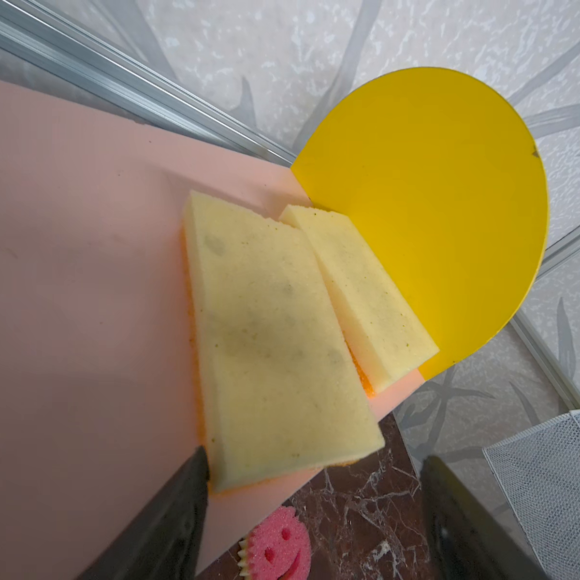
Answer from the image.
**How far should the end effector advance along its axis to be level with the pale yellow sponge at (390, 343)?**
9.1 cm

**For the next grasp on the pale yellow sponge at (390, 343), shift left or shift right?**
right

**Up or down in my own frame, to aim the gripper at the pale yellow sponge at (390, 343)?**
down

